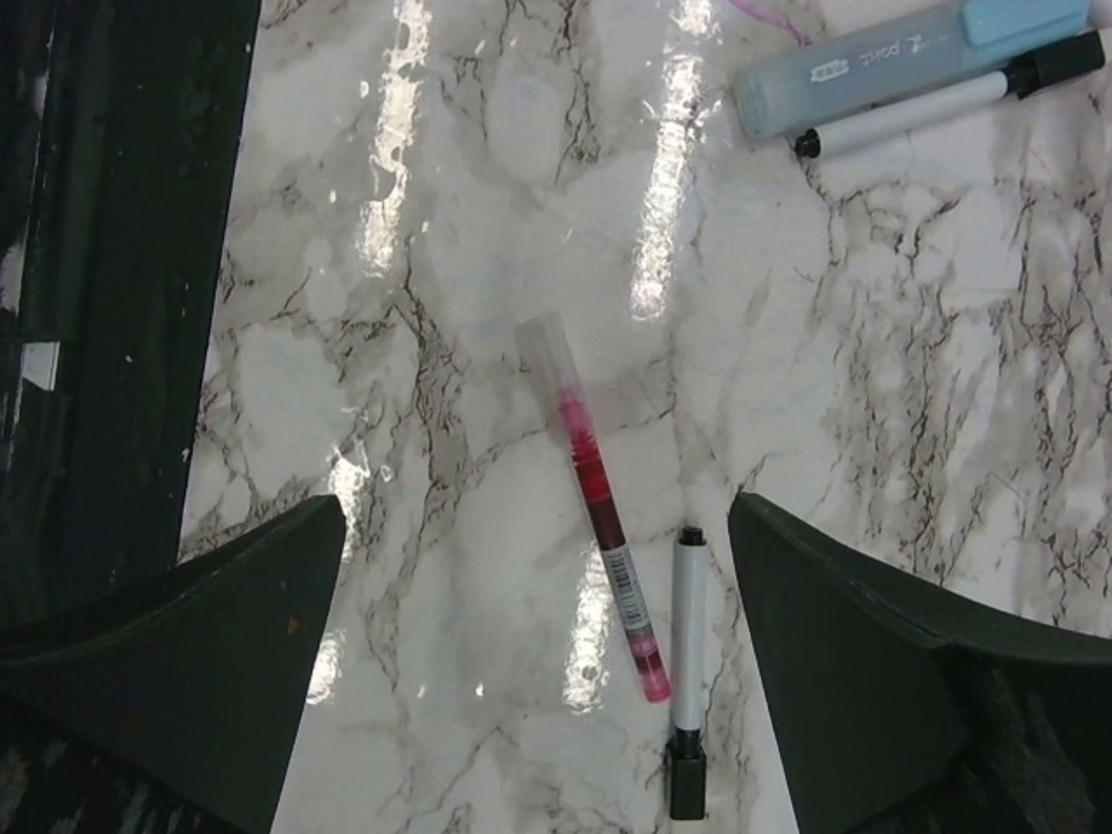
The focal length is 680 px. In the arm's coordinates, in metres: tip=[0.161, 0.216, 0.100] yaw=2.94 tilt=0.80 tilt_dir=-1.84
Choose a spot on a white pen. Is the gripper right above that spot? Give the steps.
White pen: pixel (1052, 65)
Going straight down, the gripper lands at: (526, 458)
Offset right in the image: about 0.176 m
Offset up in the image: about 0.129 m
Image right, in the arm's axes = (cos(yaw), sin(yaw)) = (cos(2.94), sin(2.94)) = (-0.980, 0.200)
Image up, in the arm's axes = (-sin(yaw), cos(yaw)) = (-0.200, -0.980)
Move = offset right * image right + offset up * image up = 0.176 * (-0.980, 0.200) + 0.129 * (-0.200, -0.980) = (-0.198, -0.091) m
Target = tip + move = (0.161, 0.216) + (-0.198, -0.091) = (-0.037, 0.125) m
Distance to move = sqrt((-0.198)^2 + (-0.091)^2) = 0.218 m
Lined up (within 0.02 m)? 0.218 >= 0.02, so no
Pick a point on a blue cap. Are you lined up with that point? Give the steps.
Blue cap: pixel (1001, 26)
Going straight down, the gripper lands at: (526, 458)
Offset right in the image: about 0.155 m
Offset up in the image: about 0.138 m
Image right, in the arm's axes = (cos(yaw), sin(yaw)) = (cos(2.94), sin(2.94)) = (-0.980, 0.200)
Image up, in the arm's axes = (-sin(yaw), cos(yaw)) = (-0.200, -0.980)
Move = offset right * image right + offset up * image up = 0.155 * (-0.980, 0.200) + 0.138 * (-0.200, -0.980) = (-0.180, -0.104) m
Target = tip + move = (0.161, 0.216) + (-0.180, -0.104) = (-0.019, 0.112) m
Distance to move = sqrt((-0.180)^2 + (-0.104)^2) = 0.208 m
Lined up (within 0.02 m)? 0.208 >= 0.02, so no
